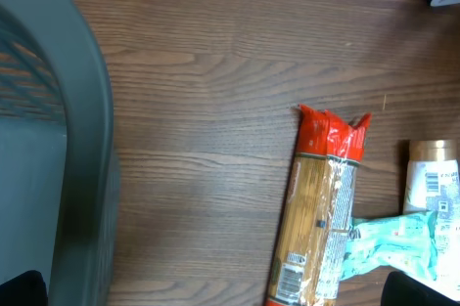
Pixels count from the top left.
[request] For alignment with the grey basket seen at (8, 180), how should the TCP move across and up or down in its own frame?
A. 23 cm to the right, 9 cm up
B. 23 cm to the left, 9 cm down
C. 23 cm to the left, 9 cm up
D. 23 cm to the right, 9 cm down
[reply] B
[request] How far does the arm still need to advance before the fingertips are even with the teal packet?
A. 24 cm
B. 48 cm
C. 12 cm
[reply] A
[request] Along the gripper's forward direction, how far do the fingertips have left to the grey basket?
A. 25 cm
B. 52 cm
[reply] A
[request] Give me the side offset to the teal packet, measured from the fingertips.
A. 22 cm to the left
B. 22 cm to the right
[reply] B
